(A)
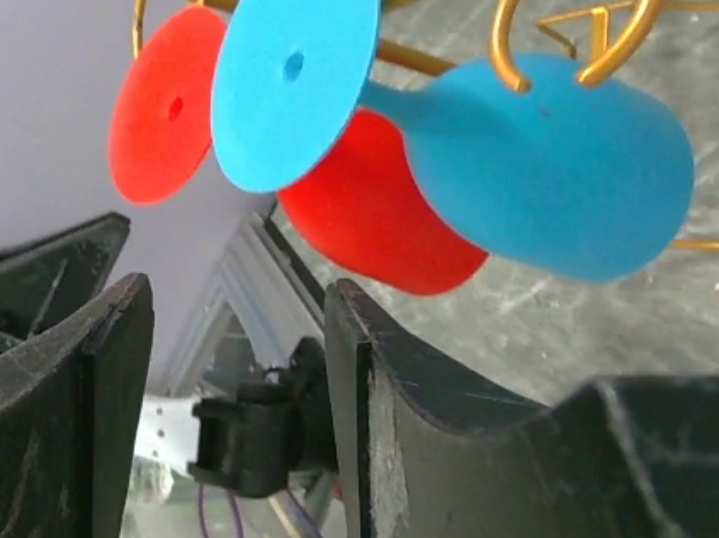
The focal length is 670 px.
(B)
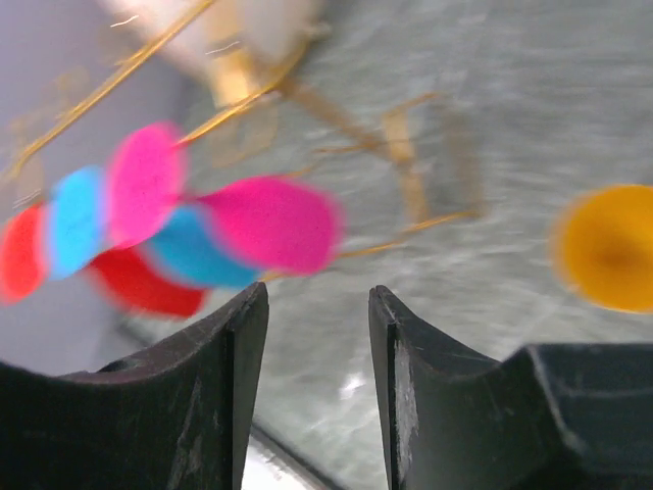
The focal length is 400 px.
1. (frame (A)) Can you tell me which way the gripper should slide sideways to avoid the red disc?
right
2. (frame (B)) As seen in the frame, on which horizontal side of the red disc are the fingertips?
right
